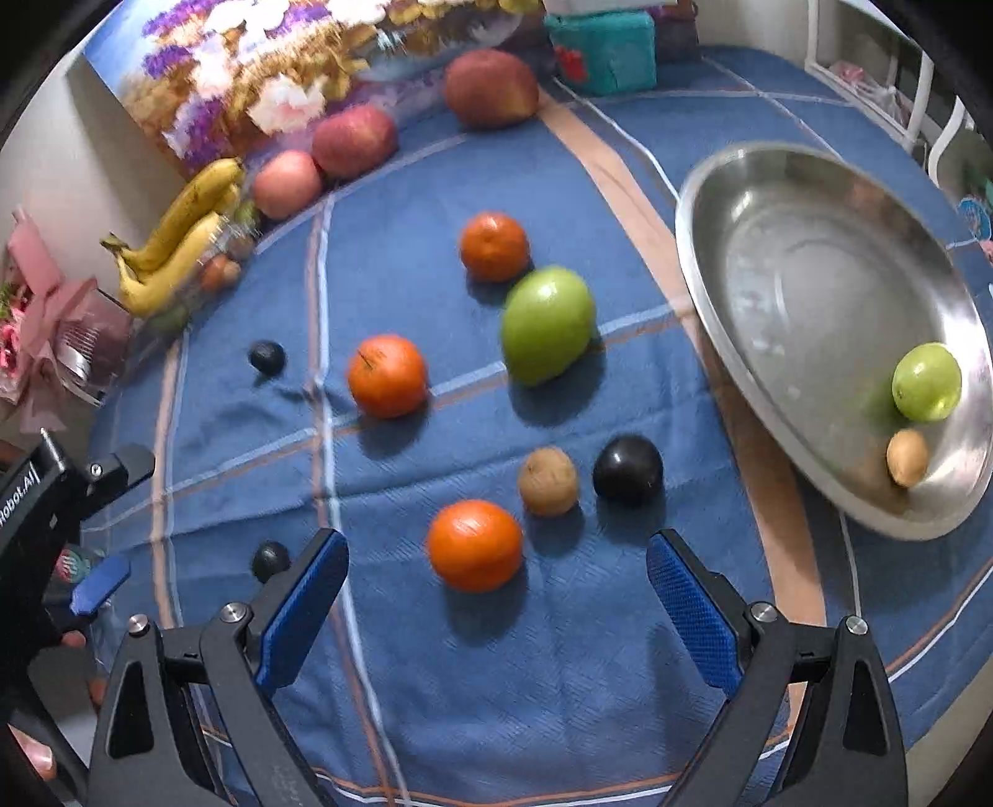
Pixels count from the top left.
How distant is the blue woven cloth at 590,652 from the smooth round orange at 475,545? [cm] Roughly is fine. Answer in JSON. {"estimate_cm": 7}
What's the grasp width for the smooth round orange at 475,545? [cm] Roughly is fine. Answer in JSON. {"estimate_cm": 4}
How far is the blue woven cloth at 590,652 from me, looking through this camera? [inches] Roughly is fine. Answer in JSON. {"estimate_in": 5}
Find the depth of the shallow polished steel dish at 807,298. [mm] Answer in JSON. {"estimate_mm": 143}
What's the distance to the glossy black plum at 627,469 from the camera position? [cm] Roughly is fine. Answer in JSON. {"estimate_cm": 13}
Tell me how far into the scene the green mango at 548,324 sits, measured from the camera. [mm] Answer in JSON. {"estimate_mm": 147}
